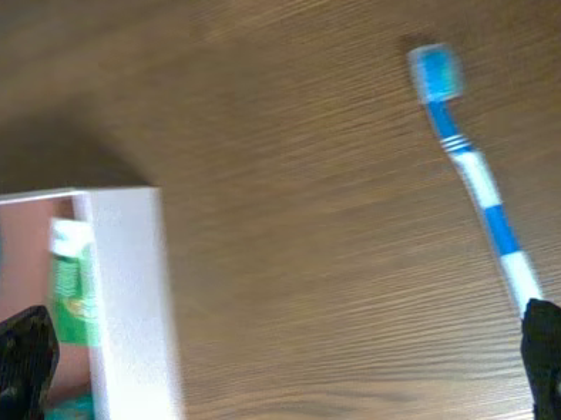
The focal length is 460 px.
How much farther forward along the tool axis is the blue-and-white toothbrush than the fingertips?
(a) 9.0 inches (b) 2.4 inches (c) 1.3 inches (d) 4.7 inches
a
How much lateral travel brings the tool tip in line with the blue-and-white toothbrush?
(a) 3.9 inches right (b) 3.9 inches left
a
